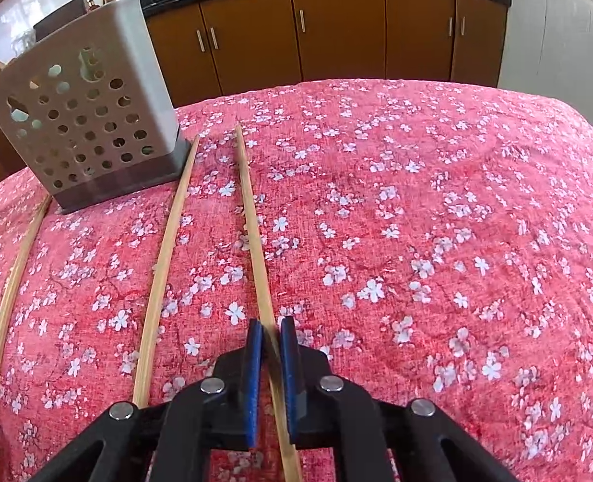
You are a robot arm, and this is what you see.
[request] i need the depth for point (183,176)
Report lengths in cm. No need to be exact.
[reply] 19cm.
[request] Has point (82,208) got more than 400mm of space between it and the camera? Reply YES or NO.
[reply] NO.
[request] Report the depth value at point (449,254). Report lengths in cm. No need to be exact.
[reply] 14cm.
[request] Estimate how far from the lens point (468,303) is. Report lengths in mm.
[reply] 124mm.
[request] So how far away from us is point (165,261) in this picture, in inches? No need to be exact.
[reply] 6in.
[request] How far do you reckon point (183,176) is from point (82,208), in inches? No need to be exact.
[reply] 4in.
